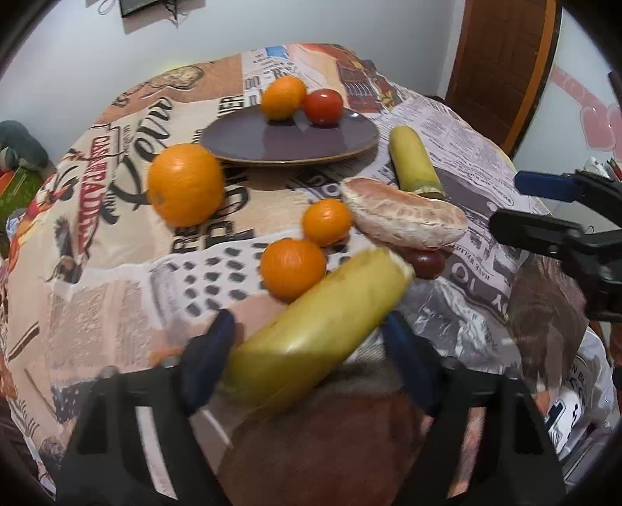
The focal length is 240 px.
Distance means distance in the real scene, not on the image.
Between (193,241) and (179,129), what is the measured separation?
0.224 m

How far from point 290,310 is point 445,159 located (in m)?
0.252

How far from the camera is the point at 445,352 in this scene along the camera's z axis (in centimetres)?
11.2

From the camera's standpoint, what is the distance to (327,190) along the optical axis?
0.194 m

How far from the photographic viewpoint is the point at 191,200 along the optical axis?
0.149 meters

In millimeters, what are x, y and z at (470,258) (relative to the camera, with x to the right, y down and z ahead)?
(123, 6, 156)

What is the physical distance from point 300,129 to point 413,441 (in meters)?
0.302

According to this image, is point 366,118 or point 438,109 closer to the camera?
point 366,118

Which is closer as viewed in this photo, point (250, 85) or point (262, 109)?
point (262, 109)

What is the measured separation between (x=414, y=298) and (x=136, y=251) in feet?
0.699

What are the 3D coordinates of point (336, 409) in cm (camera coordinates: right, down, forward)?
(1.2, 7.6, 9.7)

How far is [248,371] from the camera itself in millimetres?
87

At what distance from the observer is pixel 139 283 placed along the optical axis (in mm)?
144

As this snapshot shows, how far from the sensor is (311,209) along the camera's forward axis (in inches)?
5.82

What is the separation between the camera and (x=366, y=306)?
104 mm

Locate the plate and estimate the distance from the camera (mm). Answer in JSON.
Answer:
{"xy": [248, 144], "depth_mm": 231}

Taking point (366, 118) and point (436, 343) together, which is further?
point (366, 118)

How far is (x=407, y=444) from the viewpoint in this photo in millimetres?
79
